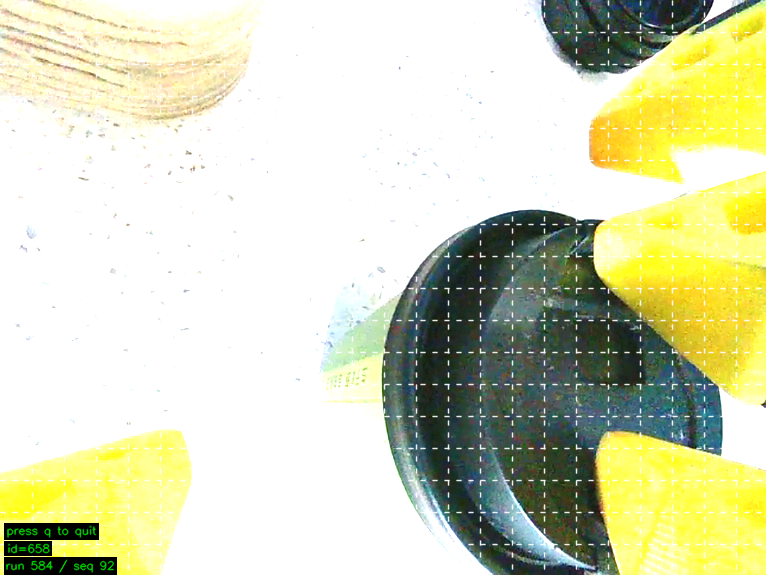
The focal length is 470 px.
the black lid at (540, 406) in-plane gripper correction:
Right by 2.9 centimetres, up by 1.2 centimetres
